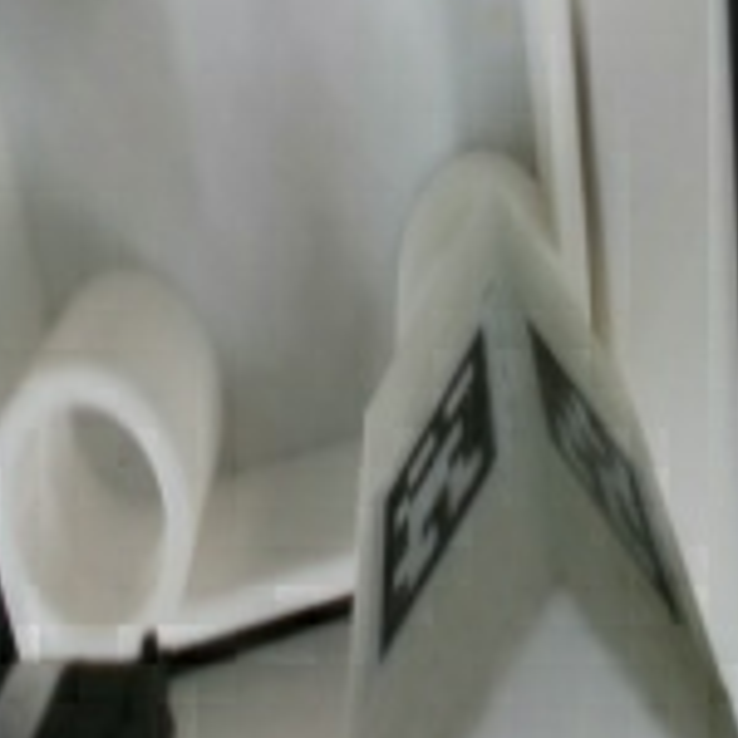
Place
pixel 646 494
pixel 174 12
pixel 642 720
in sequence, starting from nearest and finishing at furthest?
pixel 642 720
pixel 646 494
pixel 174 12

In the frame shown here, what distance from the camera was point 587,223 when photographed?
12.1 cm

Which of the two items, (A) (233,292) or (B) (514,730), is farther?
(A) (233,292)

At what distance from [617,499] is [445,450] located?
0.79 inches

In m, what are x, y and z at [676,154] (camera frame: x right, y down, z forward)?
(0.047, -0.018, 0.115)

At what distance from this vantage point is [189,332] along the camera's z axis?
0.153m

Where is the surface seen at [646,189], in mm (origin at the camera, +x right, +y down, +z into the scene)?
(43, -16, 117)

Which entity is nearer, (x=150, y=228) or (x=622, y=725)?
(x=622, y=725)

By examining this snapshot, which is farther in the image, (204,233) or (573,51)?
(204,233)

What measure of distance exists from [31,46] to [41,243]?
0.069 ft

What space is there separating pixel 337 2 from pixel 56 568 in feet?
0.250

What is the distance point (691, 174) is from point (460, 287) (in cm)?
3.8

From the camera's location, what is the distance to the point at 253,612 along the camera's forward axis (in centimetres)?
14.4

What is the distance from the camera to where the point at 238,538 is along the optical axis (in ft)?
0.497

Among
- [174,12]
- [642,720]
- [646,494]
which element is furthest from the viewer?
[174,12]

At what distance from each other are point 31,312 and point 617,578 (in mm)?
118

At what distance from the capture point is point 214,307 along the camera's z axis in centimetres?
15.6

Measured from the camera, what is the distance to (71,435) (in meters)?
0.159

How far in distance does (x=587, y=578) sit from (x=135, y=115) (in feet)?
0.353

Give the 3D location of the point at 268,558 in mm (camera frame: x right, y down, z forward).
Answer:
(-18, 20, 147)

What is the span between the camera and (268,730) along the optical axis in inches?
6.37

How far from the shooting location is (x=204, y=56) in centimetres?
14.4

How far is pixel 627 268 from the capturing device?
120 millimetres
